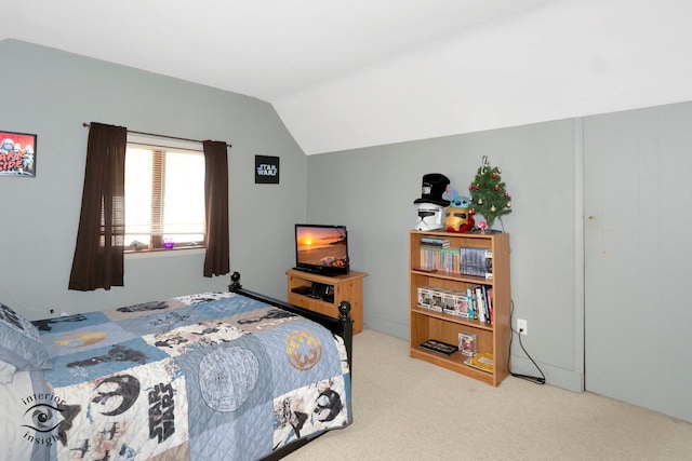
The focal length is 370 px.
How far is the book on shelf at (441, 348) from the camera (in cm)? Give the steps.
Opposite edges: (422, 342), (456, 352)
Physical size ≈ 33.0 cm
Apparent size = √((456 − 422)² + (352 − 342)²) = 35 px
Depth = focal length × physical size ÷ apparent size = 370 × 33.0 ÷ 35 = 348.9 cm
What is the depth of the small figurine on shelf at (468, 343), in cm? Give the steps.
Opposite edges: (467, 332), (468, 357)
Physical size ≈ 22.3 cm
Apparent size = √((468 − 467)² + (357 − 332)²) = 25 px
Depth = focal length × physical size ÷ apparent size = 370 × 22.3 ÷ 25 = 330.0 cm
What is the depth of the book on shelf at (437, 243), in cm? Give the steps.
Opposite edges: (420, 239), (450, 244)
Physical size ≈ 29.1 cm
Apparent size = √((450 − 420)² + (244 − 239)²) = 30 px
Depth = focal length × physical size ÷ apparent size = 370 × 29.1 ÷ 30 = 358.9 cm
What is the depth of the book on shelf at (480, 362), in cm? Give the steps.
Opposite edges: (464, 361), (494, 370)
Physical size ≈ 26.8 cm
Apparent size = √((494 − 464)² + (370 − 361)²) = 31 px
Depth = focal length × physical size ÷ apparent size = 370 × 26.8 ÷ 31 = 319.9 cm
